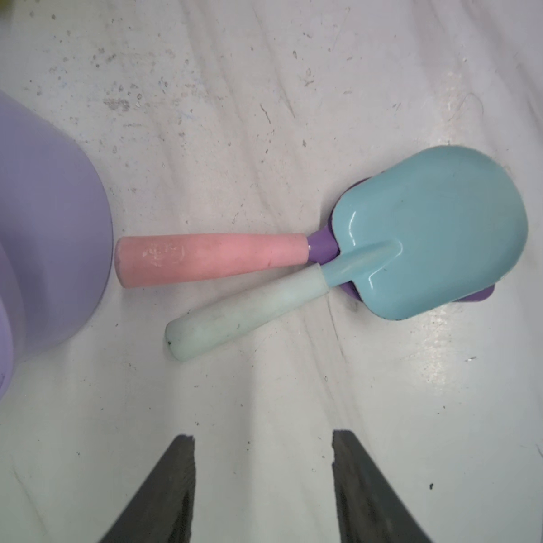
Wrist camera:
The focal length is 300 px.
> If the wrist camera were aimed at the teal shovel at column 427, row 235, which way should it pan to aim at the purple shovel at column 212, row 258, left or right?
left
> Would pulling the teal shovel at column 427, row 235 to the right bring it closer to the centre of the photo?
no
